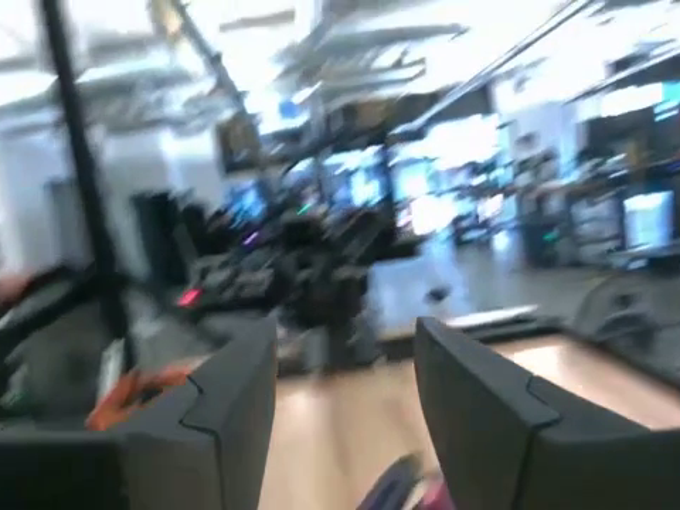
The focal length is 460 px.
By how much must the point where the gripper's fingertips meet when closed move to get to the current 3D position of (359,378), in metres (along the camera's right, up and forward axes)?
(0.026, -0.174, 0.610)

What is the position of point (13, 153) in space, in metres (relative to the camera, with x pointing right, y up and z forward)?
(-3.147, 0.977, 4.189)

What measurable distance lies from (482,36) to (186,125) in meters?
3.17

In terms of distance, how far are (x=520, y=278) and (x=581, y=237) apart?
2.387 ft

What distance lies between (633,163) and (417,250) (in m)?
4.29

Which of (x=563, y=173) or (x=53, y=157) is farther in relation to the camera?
(x=563, y=173)

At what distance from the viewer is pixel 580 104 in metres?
4.81

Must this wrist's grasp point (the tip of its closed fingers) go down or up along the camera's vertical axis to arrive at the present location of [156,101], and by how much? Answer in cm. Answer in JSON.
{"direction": "up", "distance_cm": 149.0}

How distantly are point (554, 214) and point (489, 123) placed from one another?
3.881ft

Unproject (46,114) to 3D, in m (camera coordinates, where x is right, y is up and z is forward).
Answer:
(-2.842, 1.363, 4.231)

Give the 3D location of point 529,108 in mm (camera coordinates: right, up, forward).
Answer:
(1979, 1543, 4984)

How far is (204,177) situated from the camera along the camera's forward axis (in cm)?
463.6

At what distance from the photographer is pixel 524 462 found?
0.214ft

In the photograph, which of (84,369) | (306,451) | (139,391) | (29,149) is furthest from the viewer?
(29,149)

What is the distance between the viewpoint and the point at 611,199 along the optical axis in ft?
15.41

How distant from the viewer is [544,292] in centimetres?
424.1

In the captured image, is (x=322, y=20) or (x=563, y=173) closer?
(x=322, y=20)

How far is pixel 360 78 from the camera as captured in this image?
481.3cm

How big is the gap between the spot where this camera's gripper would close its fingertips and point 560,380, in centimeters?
61.2

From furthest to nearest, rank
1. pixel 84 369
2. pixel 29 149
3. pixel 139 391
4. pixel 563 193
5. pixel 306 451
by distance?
pixel 563 193, pixel 29 149, pixel 84 369, pixel 139 391, pixel 306 451

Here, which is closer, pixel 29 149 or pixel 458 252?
pixel 29 149

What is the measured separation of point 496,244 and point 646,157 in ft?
5.17

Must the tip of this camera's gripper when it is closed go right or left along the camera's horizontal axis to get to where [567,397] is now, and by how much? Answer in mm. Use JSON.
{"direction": "right", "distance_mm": 31}

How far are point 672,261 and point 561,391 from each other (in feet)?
16.30

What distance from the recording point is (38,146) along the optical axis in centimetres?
432.3

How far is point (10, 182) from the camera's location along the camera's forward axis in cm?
419.6

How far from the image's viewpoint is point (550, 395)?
7.0 centimetres
